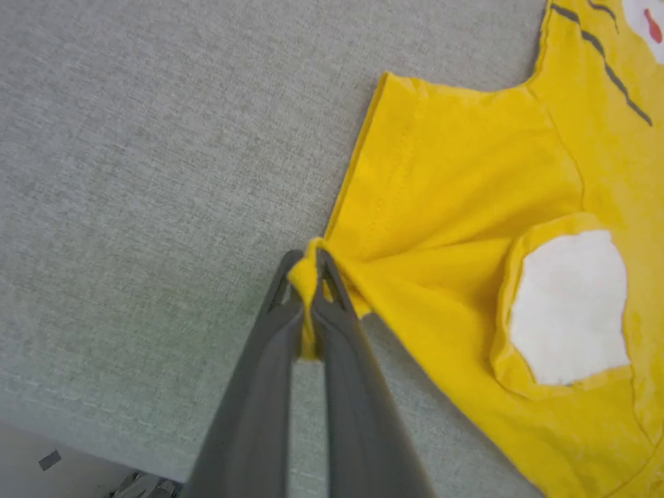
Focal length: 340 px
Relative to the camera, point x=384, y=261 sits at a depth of 12.3 cm.
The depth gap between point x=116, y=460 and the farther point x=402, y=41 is 3.7 cm.
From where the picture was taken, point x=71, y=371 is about 9.6 cm away.
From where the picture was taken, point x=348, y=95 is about 12.8 cm away.
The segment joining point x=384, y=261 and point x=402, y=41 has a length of 9.3 cm.
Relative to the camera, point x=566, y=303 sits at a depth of 14.2 cm.
